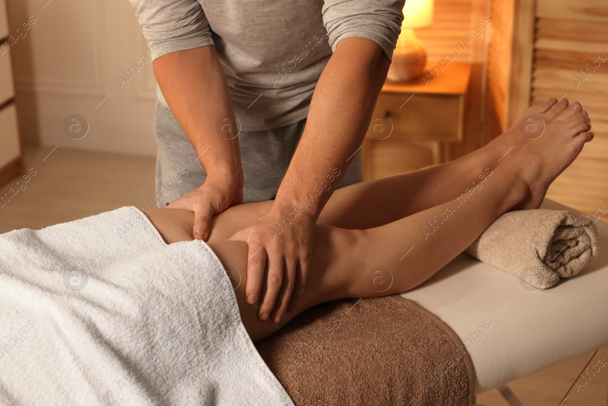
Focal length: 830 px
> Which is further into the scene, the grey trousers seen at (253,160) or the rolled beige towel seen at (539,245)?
The grey trousers.
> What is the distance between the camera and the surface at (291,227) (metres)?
1.28 meters.
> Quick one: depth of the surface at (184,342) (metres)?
1.14 meters.
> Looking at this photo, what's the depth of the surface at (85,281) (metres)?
1.16 meters.
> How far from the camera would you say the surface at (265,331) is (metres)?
1.26 meters.
